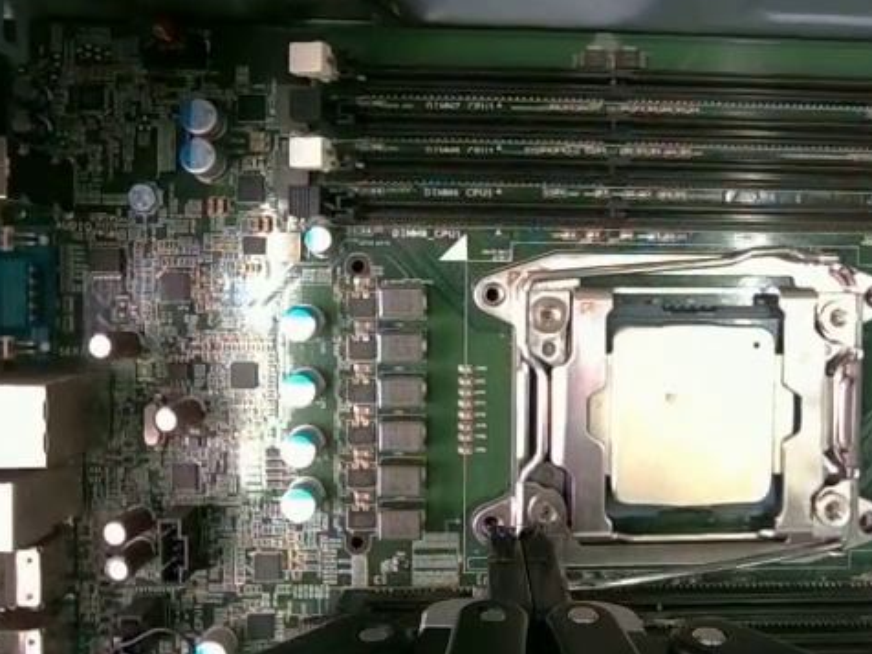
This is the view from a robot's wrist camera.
1. Can I get the width of the cpu?
Options: 4.1cm | 0.9cm | 2.0cm | 8.8cm
4.1cm
2. How far is the cpu from where the picture was taken?
Options: 37.7cm | 11.6cm | 25.5cm | 17.2cm
17.2cm
